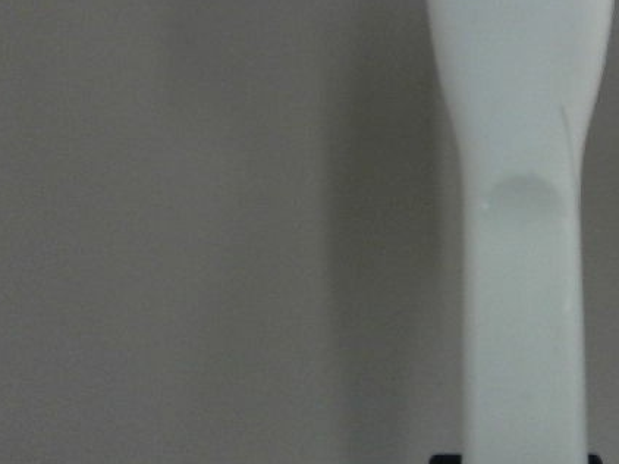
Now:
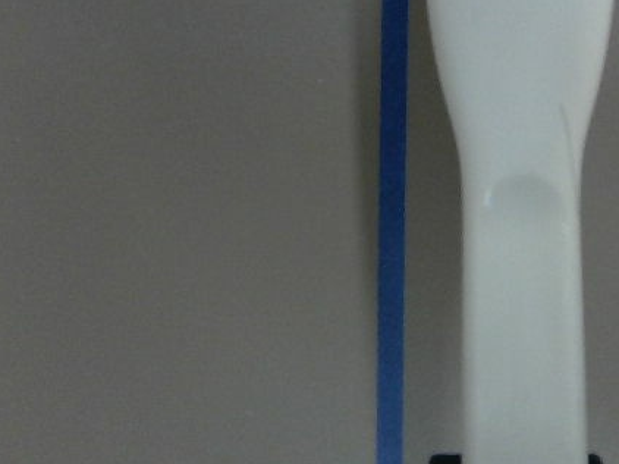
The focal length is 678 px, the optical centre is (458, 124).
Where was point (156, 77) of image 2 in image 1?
[596, 153]
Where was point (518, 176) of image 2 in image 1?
moved
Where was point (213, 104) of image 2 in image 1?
out of view
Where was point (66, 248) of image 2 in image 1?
hidden
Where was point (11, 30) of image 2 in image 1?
hidden
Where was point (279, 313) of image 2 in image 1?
out of view
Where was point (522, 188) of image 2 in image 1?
moved
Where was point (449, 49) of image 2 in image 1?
moved
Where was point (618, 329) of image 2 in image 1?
out of view
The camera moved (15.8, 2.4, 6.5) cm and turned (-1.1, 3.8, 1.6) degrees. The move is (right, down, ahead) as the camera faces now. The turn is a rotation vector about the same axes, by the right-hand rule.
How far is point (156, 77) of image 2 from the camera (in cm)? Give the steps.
Same point in image 1: (596, 153)
Lens distortion: small
With the camera's turn undone = (596, 153) rotated by (1.1, -3.8, -1.6) degrees = (550, 137)
Disparity in x = 550 - 156 = 394 px
Pixels from centre = 550 - 458 = 92 px
Depth = (focal length · move right - pixels from centre · move ahead) / disparity = (678 · 15.8 - 92 · 6.5) / 394 = (10712.4 - 598) / 394 = 10114.4 / 394 = 25.7 cm
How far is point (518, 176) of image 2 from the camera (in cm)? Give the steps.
Same point in image 1: it moved, so can't triangulate
Depth ≈ 16.6 cm
